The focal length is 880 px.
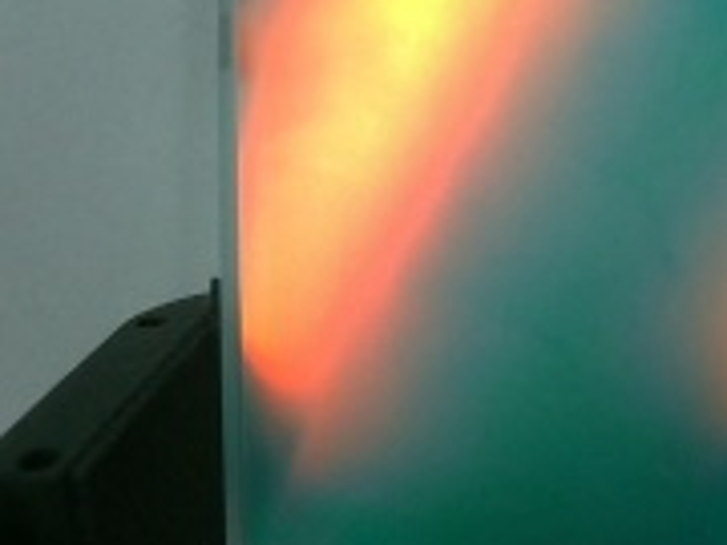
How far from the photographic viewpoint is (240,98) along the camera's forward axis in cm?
8.9

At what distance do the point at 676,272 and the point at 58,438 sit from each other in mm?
56

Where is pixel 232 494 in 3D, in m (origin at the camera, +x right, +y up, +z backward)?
(-0.012, -0.022, -0.088)

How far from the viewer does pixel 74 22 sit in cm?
11.6

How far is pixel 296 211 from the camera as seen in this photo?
88 mm

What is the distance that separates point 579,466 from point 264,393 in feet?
0.103

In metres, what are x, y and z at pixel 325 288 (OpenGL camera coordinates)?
(-0.003, -0.002, -0.087)

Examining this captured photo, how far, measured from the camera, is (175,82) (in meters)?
0.113

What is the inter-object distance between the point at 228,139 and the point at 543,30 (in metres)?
0.033

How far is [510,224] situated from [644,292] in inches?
0.58

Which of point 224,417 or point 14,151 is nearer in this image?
point 224,417

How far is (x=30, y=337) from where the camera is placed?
0.376 ft

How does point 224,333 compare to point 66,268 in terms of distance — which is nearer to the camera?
point 224,333

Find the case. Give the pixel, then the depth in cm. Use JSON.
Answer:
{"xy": [575, 300], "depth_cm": 8.4}

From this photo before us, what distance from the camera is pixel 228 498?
8.9cm

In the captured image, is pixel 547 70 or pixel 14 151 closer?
pixel 547 70

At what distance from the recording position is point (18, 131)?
4.58 inches

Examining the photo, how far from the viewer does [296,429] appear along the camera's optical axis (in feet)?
0.287
